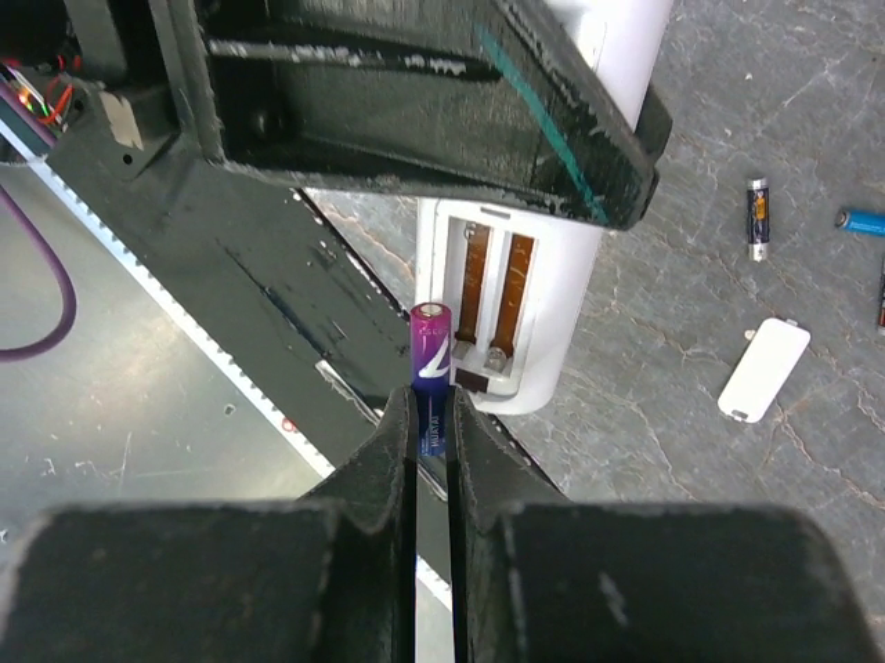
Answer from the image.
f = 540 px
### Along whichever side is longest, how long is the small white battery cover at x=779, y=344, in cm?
around 6.3 cm

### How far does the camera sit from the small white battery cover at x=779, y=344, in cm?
around 30.0 cm

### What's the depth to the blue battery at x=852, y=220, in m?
around 0.268 m

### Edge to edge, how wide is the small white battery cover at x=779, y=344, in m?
around 0.027 m

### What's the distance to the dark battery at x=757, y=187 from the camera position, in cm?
around 27.0 cm

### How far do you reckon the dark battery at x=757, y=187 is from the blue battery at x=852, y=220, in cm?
around 5.0 cm

